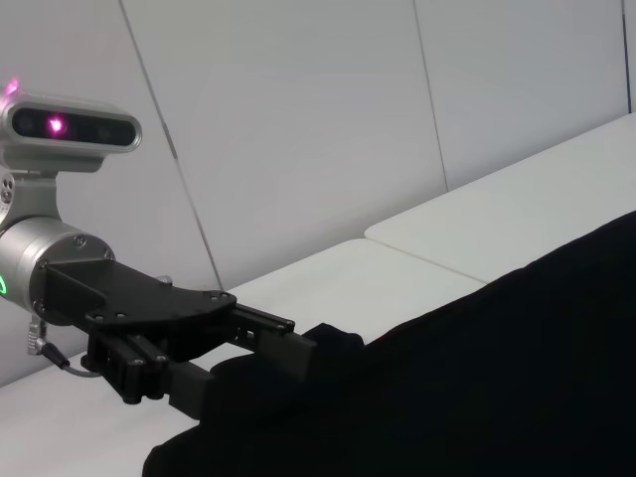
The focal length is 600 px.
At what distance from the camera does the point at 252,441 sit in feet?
1.53

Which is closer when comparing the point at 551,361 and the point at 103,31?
the point at 551,361

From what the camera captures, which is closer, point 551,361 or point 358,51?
point 551,361

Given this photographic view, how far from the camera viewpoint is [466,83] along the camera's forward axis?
36.01 inches

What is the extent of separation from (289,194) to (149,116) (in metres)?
0.21

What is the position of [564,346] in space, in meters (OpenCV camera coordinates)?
(0.191, 0.084, 0.482)

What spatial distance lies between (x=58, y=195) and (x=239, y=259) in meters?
0.24

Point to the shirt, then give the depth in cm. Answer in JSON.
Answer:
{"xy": [477, 378], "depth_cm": 47.1}

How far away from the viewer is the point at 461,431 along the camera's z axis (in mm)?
420

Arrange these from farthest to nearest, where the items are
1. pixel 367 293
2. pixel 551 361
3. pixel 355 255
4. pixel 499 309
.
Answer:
1. pixel 355 255
2. pixel 367 293
3. pixel 499 309
4. pixel 551 361

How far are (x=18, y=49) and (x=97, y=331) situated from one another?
48.6 centimetres

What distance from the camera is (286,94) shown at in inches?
31.51

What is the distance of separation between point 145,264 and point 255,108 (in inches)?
9.74

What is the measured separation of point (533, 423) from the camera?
411 mm

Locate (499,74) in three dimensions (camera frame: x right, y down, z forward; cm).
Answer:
(27.0, -25.6, 93.5)

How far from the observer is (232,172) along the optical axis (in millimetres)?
795

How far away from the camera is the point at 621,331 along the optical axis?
482 mm

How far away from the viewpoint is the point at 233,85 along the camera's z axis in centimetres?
76.8
